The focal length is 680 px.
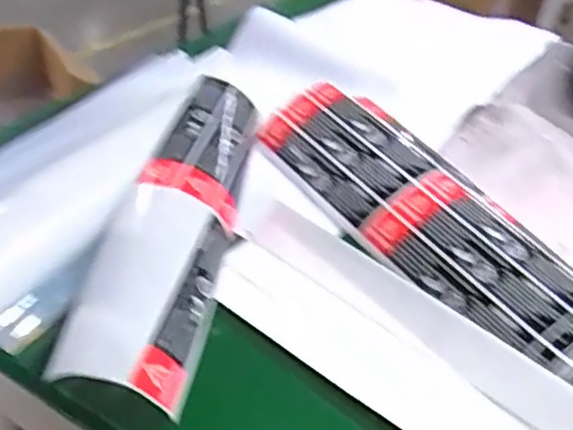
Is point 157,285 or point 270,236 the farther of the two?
point 270,236

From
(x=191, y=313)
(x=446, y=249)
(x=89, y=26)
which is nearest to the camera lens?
(x=191, y=313)

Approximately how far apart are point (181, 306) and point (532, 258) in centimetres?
19.4

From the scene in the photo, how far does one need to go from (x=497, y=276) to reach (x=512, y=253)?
0.019 metres

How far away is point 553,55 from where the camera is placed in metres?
0.625

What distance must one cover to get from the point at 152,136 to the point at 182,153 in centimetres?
2.7

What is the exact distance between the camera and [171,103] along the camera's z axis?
17.70 inches

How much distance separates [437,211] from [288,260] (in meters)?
0.094

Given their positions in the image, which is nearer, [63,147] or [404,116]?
[63,147]

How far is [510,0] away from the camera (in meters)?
1.905

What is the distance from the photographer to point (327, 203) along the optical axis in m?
0.435

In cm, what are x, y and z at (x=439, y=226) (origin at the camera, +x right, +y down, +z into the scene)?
(9.0, 0.7, 39.5)

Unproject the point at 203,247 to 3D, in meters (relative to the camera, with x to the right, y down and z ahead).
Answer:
(-0.044, 0.017, 0.361)

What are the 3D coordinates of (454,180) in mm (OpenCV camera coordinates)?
(104, -21, 417)

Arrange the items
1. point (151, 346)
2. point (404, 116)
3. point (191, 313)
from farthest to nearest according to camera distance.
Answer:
point (404, 116)
point (191, 313)
point (151, 346)

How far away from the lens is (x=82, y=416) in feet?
1.035

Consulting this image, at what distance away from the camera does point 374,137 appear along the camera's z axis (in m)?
0.448

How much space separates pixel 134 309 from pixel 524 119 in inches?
13.57

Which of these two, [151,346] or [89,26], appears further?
[89,26]

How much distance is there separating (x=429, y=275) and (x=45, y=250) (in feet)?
0.677

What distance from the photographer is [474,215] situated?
39.5 cm

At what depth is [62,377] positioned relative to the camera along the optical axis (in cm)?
29.1

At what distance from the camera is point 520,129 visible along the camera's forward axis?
1.646ft
